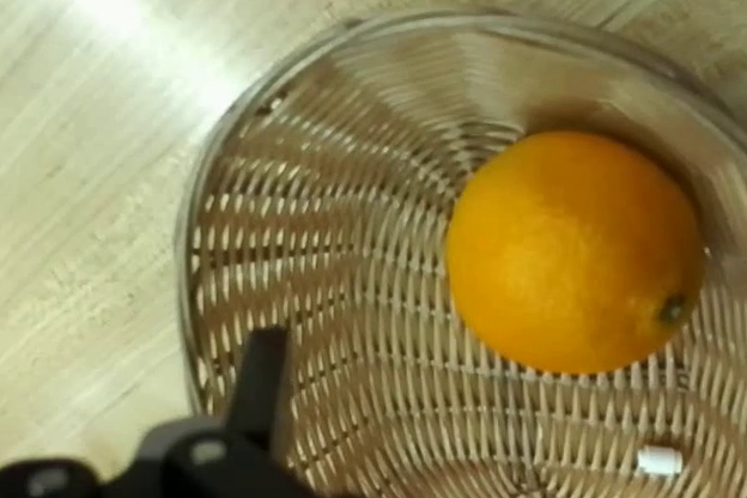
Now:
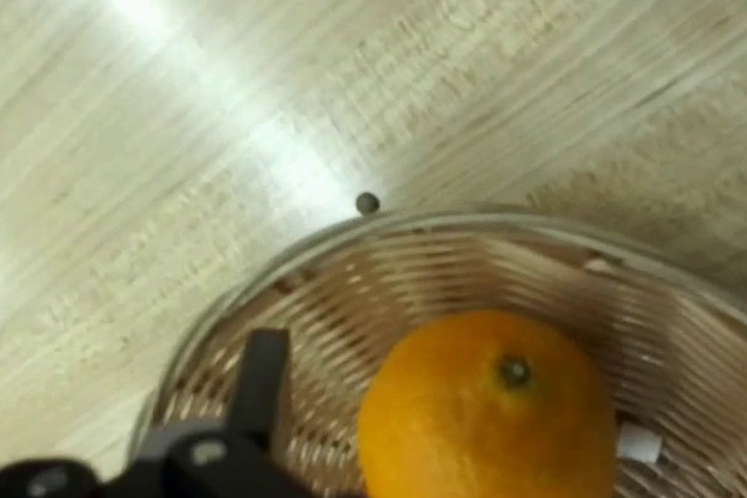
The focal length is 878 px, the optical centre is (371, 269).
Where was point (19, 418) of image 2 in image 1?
[36, 379]
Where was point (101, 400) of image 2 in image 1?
[113, 353]
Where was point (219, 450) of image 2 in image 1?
on the gripper
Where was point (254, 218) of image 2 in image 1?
hidden
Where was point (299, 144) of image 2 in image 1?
hidden
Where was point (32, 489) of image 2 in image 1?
on the gripper
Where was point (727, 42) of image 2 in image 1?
out of view
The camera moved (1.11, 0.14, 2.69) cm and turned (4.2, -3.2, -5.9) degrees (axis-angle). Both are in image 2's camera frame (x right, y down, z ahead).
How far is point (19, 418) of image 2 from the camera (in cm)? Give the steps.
Same point in image 1: (36, 379)
Lens distortion: small
Without the rotation = (36, 379) rotated by (-4.2, 3.2, 5.9) degrees = (75, 410)
Disparity in x = 75 - 19 = 56 px
Pixels from centre = 75 - 371 = -296 px
Depth = (focal length · move right - pixels from centre · move ahead) / disparity = (878 · 1.11 - (-296) · 2.69) / 56 = (974.58 - (-796.24)) / 56 = 1770.82 / 56 = 31.6 cm
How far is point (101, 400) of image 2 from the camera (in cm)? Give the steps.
Same point in image 1: (113, 353)
Lens distortion: small
Without the rotation = (113, 353) rotated by (-4.2, 3.2, 5.9) degrees = (153, 392)
Disparity in x = 153 - 101 = 52 px
Pixels from centre = 153 - 371 = -218 px
Depth = (focal length · move right - pixels from centre · move ahead) / disparity = (878 · 1.11 - (-218) · 2.69) / 52 = (974.58 - (-586.42)) / 52 = 1561 / 52 = 30.0 cm
